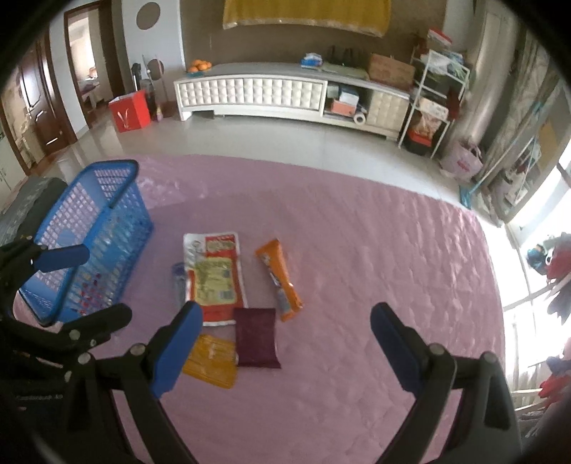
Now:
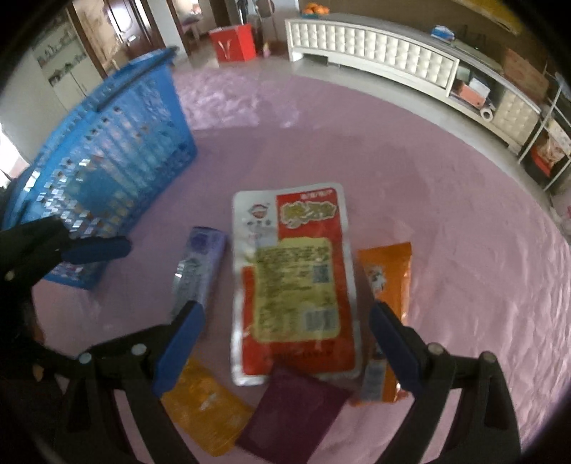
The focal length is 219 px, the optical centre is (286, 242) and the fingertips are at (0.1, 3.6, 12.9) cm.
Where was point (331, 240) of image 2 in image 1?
[231, 259]
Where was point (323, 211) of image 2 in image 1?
[227, 245]
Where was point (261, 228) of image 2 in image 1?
[197, 252]
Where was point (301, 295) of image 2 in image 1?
[217, 283]
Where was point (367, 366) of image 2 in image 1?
[277, 292]
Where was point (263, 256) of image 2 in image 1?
[198, 265]
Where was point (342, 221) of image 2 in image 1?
[237, 250]
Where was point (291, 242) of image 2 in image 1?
[212, 258]
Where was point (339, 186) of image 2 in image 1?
[235, 233]
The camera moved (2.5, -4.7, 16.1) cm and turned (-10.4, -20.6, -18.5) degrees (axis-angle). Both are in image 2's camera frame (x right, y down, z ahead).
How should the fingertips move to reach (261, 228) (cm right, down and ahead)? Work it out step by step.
In image 1: (197, 252)
Lens distortion: too large to triangulate
Depth by eye: about 16.4 cm
Right of the camera = (x - centre x) * depth / focal length = (261 - 286) * 16.4 / 219 = -1.9 cm
Down from the camera = (y - centre y) * depth / focal length = (228 - 242) * 16.4 / 219 = -1.0 cm
From the fingertips = (right, down, depth) - fingertips = (-1.9, -1.0, 16.4) - (0.1, 3.6, 12.9) = (-2.0, -4.6, 3.5) cm
Would closing now pinch that exact spot? no
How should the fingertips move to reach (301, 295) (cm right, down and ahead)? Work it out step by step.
In image 1: (217, 283)
Lens distortion: small
With the camera's turn undone = (217, 283) rotated by (10.4, 20.6, 18.5) degrees = (295, 232)
Disparity in y = 232 - 295 = -63 px
Pixels from centre = 232 - 242 = -10 px
Depth = (focal length * move down - pixels from centre * move ahead) / disparity = (219 * (-4.7) - (-10) * 16.1) / (-63) = (-1029.3 - (-161)) / (-63) = -868.3 / (-63) = 13.8 cm
Right of the camera = (x - centre x) * depth / focal length = (301 - 286) * 13.8 / 219 = 0.9 cm
Down from the camera = (y - centre y) * depth / focal length = (295 - 242) * 13.8 / 219 = 3.3 cm
From the fingertips = (right, down, depth) - fingertips = (0.9, 3.3, 13.8) - (0.1, 3.6, 12.9) = (0.8, -0.3, 0.9) cm
Would closing now pinch that exact spot? maybe
